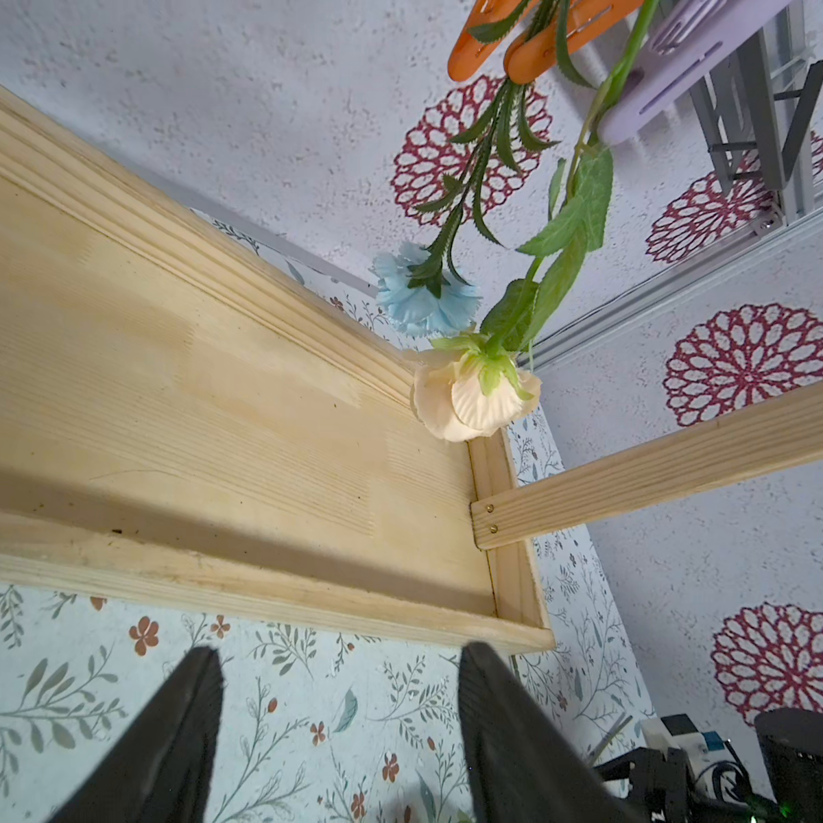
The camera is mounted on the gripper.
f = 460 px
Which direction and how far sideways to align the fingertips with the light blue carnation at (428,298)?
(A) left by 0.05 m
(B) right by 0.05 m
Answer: B
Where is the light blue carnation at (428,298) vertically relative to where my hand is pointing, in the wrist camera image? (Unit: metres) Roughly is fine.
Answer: up by 0.02 m
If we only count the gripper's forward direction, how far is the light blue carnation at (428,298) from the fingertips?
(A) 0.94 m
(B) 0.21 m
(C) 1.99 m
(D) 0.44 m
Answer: B
